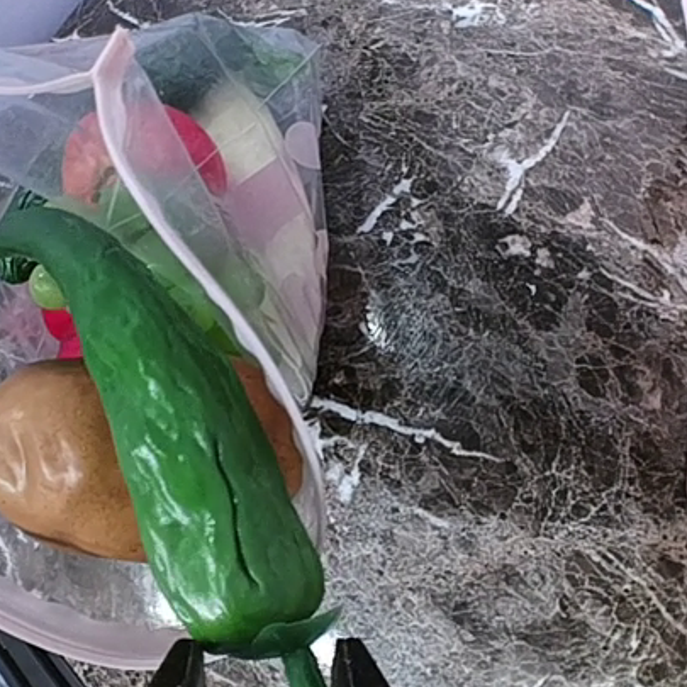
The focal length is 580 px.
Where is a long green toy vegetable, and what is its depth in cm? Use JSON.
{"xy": [233, 553], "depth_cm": 9.1}
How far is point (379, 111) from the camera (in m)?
0.299
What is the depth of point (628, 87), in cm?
23.6
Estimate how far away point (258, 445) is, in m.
0.104
